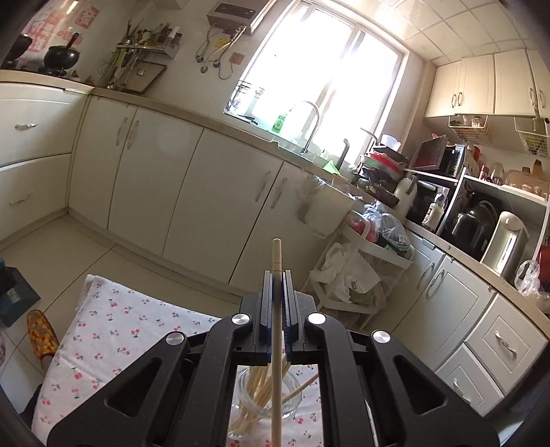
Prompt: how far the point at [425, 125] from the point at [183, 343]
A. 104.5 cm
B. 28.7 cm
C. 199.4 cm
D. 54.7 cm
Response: C. 199.4 cm

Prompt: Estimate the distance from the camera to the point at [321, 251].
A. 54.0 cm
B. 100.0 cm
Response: B. 100.0 cm

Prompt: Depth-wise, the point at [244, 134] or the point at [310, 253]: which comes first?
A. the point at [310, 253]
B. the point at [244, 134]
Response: B. the point at [244, 134]

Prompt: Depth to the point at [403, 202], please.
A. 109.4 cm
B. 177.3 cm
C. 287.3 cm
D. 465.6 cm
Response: A. 109.4 cm

